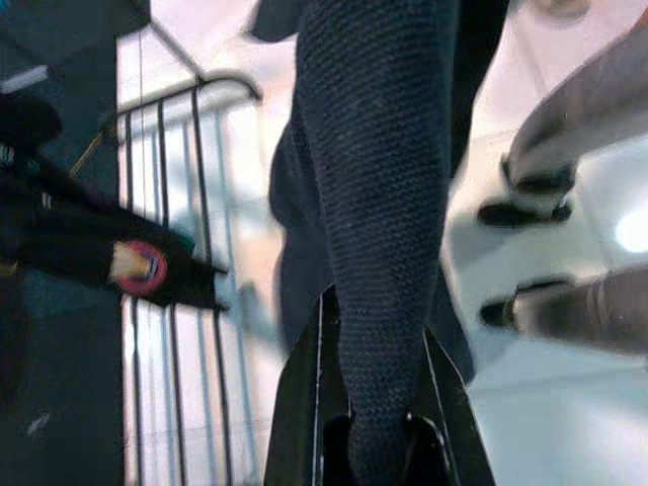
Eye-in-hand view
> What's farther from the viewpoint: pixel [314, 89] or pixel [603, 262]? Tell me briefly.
I think pixel [603, 262].
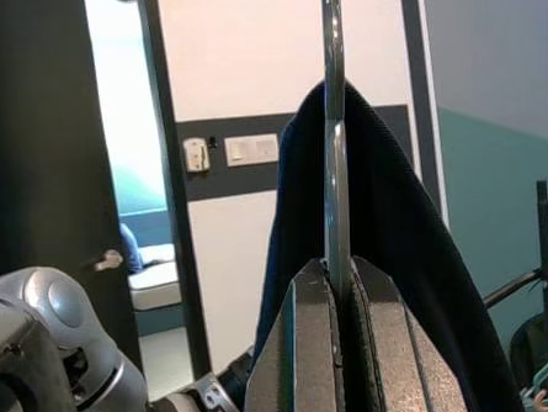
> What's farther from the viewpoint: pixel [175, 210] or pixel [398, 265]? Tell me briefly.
I think pixel [175, 210].
